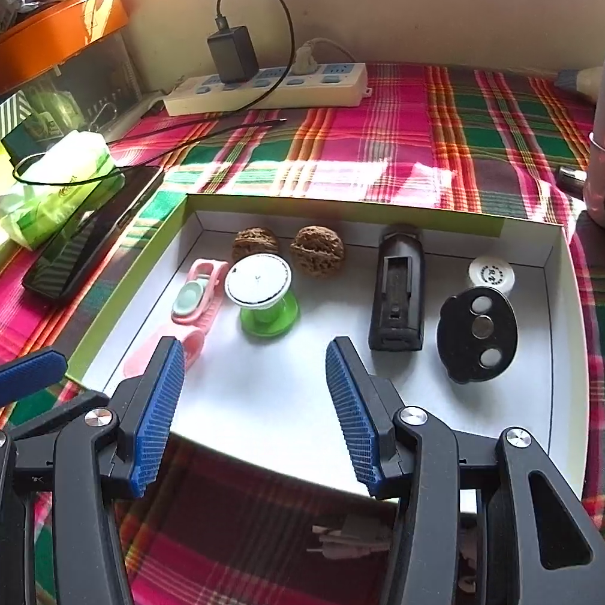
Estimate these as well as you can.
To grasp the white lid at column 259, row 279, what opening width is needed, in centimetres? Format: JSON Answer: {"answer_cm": 3.3}
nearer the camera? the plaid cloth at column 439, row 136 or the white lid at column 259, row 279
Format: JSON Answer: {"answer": "white lid"}
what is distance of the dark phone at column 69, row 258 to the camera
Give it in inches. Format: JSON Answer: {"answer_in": 11.3}
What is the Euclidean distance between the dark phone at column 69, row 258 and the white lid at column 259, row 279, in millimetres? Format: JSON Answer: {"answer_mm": 190}
